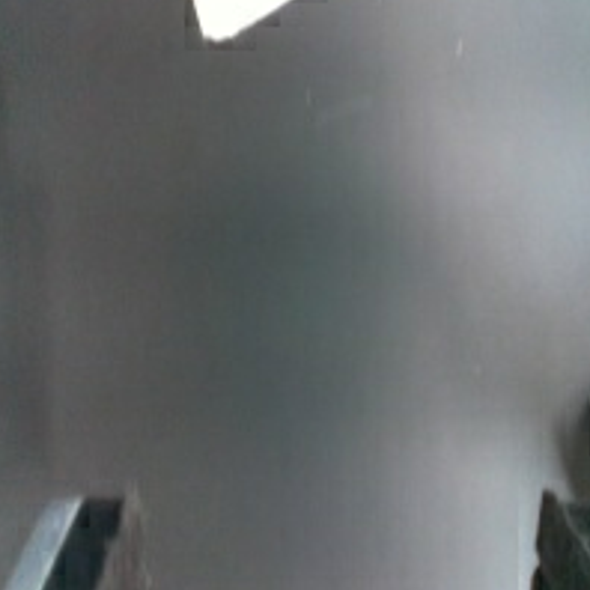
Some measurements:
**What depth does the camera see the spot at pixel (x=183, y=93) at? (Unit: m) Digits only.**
0.193

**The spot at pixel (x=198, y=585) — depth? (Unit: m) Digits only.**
0.173

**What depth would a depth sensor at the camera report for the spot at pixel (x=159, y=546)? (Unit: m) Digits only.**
0.173

